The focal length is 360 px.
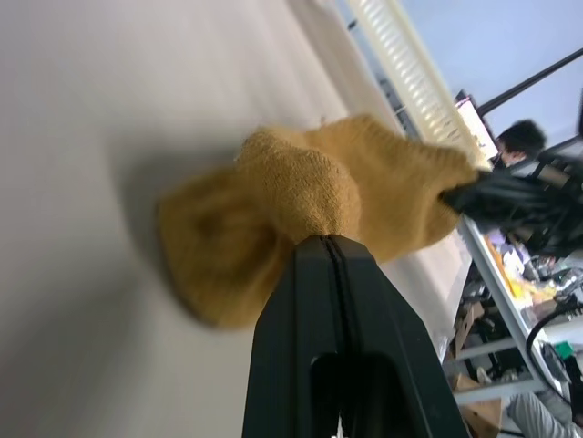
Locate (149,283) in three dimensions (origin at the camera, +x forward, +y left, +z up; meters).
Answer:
(0.105, 0.042, -0.018)

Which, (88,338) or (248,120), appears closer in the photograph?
(88,338)

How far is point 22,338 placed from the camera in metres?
0.07

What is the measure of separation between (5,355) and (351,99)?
39.4 centimetres

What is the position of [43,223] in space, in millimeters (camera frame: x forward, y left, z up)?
(89, 63, -1)

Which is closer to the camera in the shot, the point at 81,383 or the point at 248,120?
the point at 81,383

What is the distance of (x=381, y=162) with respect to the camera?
188mm

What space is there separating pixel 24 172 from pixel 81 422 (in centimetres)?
6.2

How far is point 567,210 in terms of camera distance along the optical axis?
0.20 m

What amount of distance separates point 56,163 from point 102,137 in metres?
0.02

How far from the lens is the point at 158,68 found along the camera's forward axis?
0.15 meters

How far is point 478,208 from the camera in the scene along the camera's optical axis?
0.21 m

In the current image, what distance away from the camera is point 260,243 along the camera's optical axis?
0.396 feet

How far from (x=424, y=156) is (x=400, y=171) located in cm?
1.9

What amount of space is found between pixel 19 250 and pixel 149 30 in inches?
4.74

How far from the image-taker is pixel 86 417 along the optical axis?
7.8cm

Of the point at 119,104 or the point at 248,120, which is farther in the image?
the point at 248,120

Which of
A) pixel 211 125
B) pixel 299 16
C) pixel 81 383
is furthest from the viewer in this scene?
pixel 299 16

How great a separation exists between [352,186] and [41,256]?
0.285 ft

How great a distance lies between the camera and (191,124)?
6.06 inches

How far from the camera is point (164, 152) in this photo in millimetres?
132

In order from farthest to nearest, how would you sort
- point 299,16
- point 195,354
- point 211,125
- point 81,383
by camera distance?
point 299,16, point 211,125, point 195,354, point 81,383

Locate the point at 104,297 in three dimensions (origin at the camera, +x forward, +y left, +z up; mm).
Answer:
(93, 49, -20)
